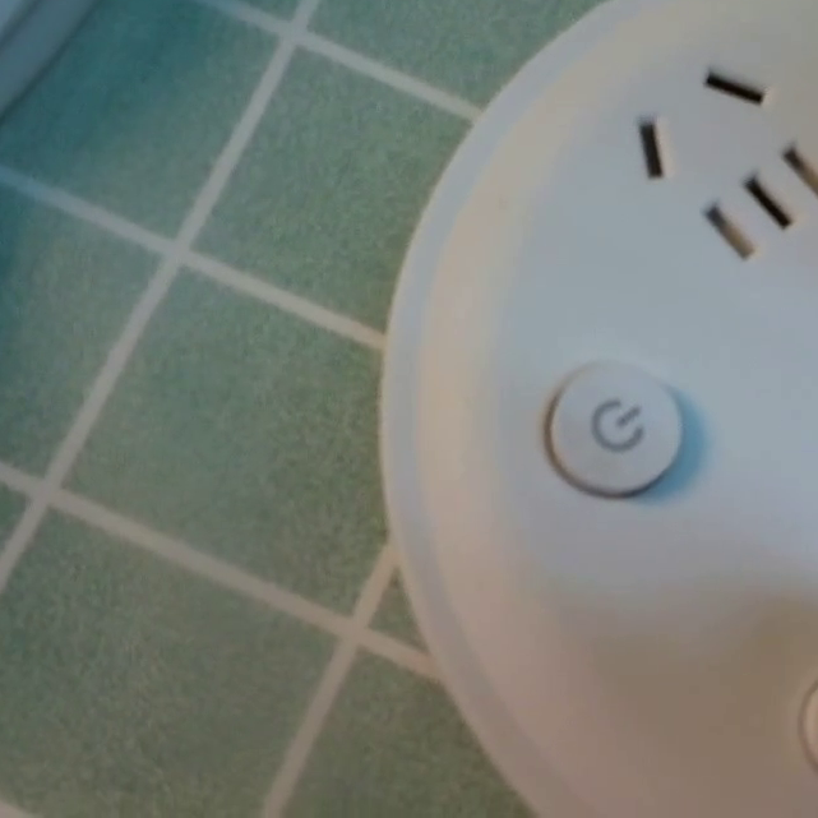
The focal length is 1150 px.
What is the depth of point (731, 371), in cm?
13.4
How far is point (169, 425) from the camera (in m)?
0.16
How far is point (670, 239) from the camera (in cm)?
13.8
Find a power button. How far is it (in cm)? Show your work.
Pixel: (613, 414)
Edges: (548, 417), (680, 443)
Size in the image = sqrt((680 - 548)^2 + (443 - 417)^2) = 135 px
Real size: about 1.5 cm
Depth = focal length * real size / size in the image = 1150 * 1.5 / 135 = 12.8 cm
